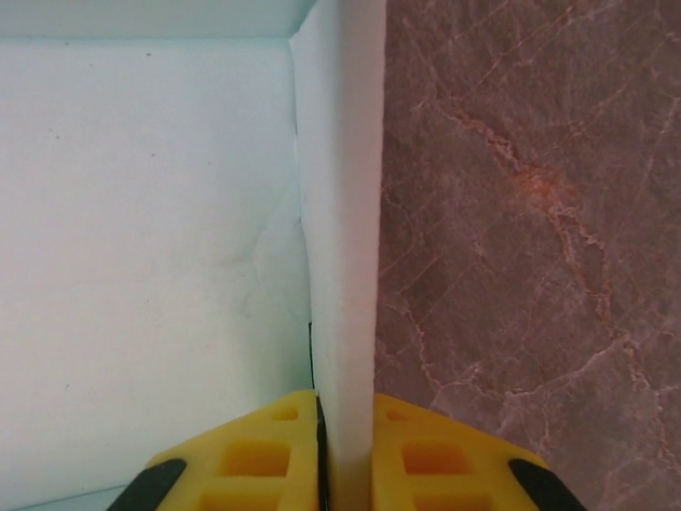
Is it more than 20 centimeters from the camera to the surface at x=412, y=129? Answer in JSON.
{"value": false}
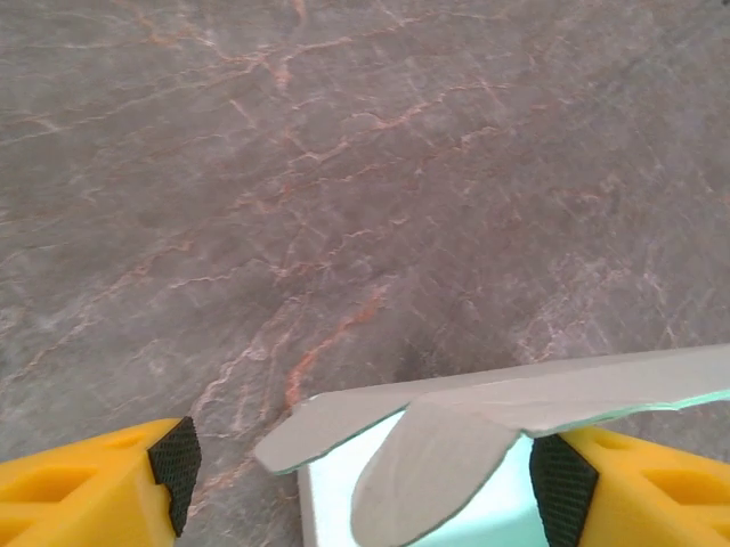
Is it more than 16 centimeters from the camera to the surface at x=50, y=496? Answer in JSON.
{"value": false}
